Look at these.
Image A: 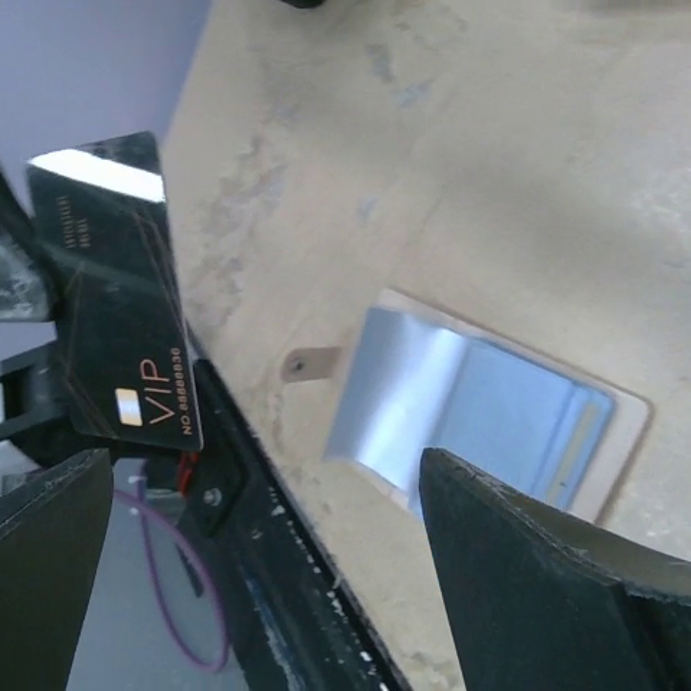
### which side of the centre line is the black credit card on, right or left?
left

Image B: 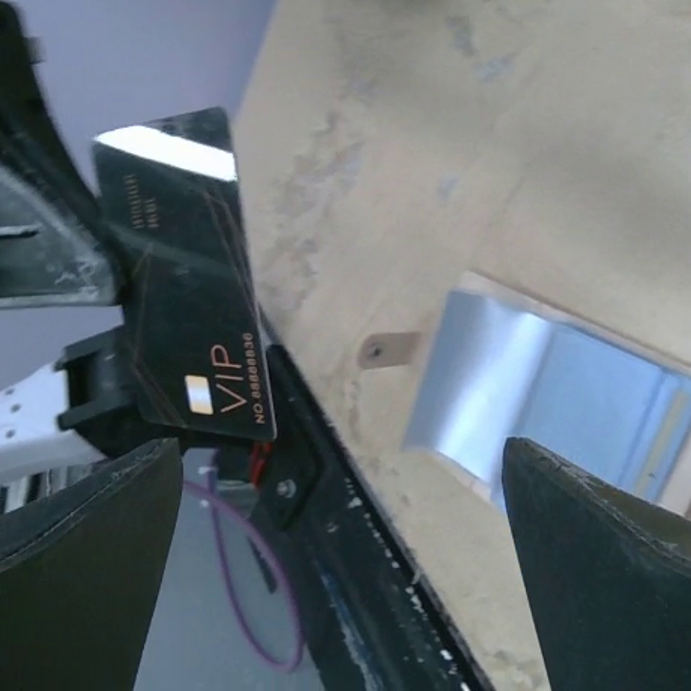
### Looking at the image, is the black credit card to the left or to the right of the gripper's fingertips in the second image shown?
left

